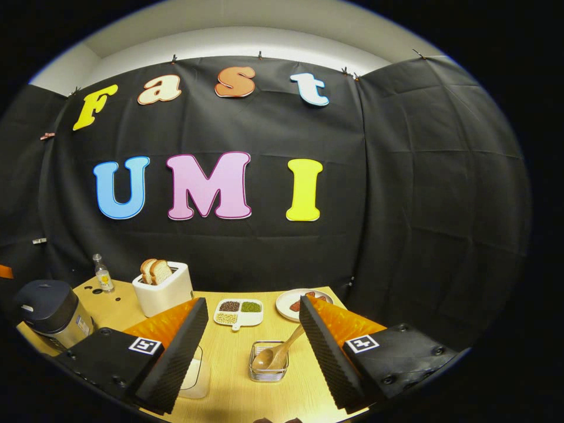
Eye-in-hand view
Question: what is distance of the surface at 295,326 to the camera
Tell me briefly.
Answer: The distance between the lens and the surface at 295,326 is 480 millimeters.

Question: How far from the camera would you say the surface at 212,285 is? Tell me briefly.
Answer: Along the camera's viewing axis, the surface at 212,285 is 758 millimeters out.

Question: i need the depth for the surface at 345,218
Tell me briefly.
Answer: The distance from the camera to the surface at 345,218 is 921 millimeters.

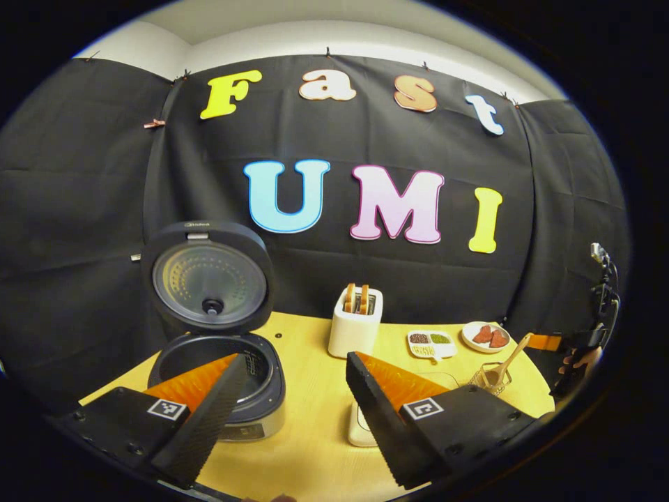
Question: what is distance of the surface at 300,219 to the camera
Tell me briefly.
Answer: The distance between the lens and the surface at 300,219 is 797 millimeters.

Question: How far from the camera would you say the surface at 291,127 is? Tell me briefly.
Answer: Along the camera's viewing axis, the surface at 291,127 is 738 millimeters out.

Question: i need the depth for the surface at 405,401
Tell me briefly.
Answer: The distance from the camera to the surface at 405,401 is 76 millimeters.

